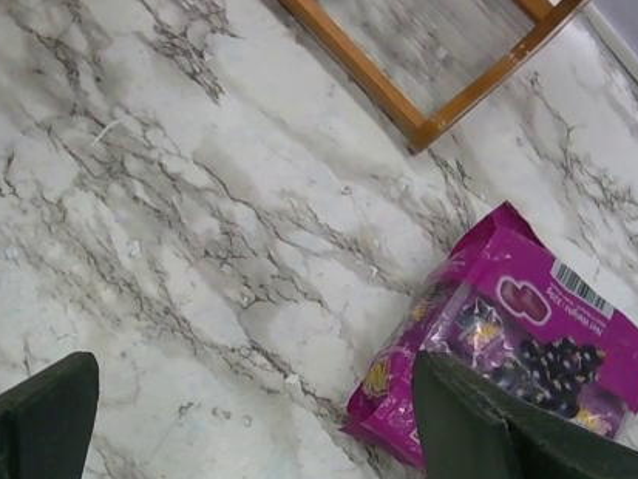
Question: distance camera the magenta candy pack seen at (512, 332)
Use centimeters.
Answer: 34.2

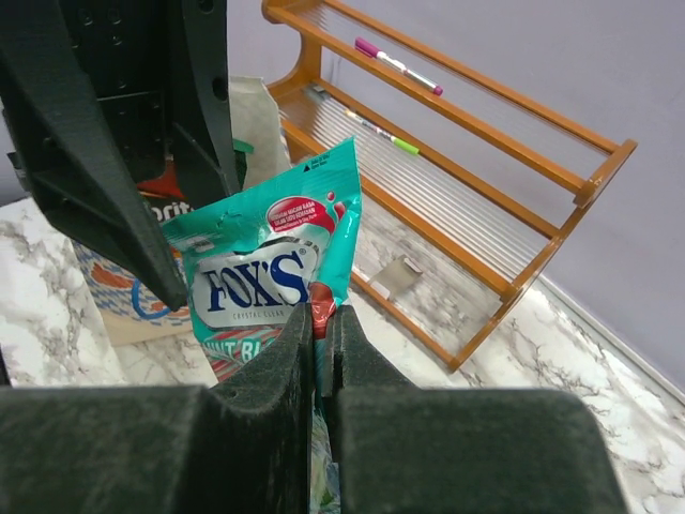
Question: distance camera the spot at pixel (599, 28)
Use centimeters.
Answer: 49.5

